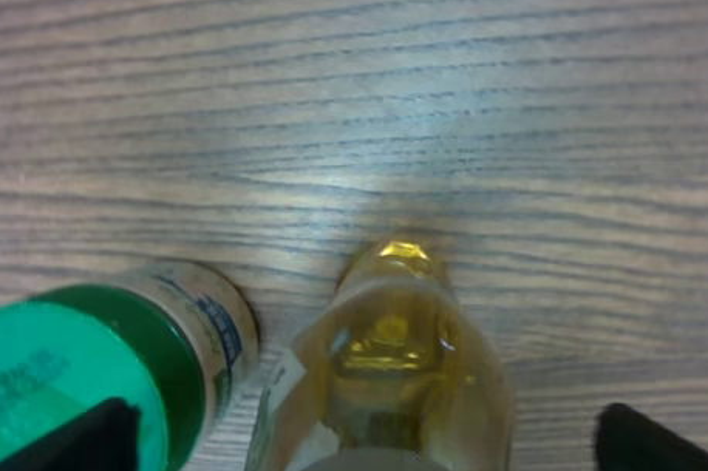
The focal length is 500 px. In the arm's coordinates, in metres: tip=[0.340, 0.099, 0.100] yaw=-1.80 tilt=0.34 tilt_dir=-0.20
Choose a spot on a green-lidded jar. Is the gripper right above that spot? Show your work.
Green-lidded jar: pixel (141, 337)
Going straight down, the gripper lands at: (382, 306)
Offset right in the picture ≈ -0.061 m
Offset up in the picture ≈ 0.007 m (as if seen from straight overhead; perspective puts the point's pixel below the landing spot)
Picture right, in the arm's axes = (cos(yaw), sin(yaw)) = (cos(-1.80), sin(-1.80)) = (-0.227, -0.974)
Picture up, in the arm's axes = (-sin(yaw), cos(yaw)) = (0.974, -0.227)
Move = offset right * picture right + offset up * picture up = -0.061 * (-0.227, -0.974) + 0.007 * (0.974, -0.227) = (0.021, 0.058) m
Goal = tip + move = (0.340, 0.099) + (0.021, 0.058) = (0.361, 0.157) m
Distance to move = sqrt(0.021^2 + 0.058^2) = 0.062 m
Lined up (within 0.02 m)? 0.062 >= 0.02, so no
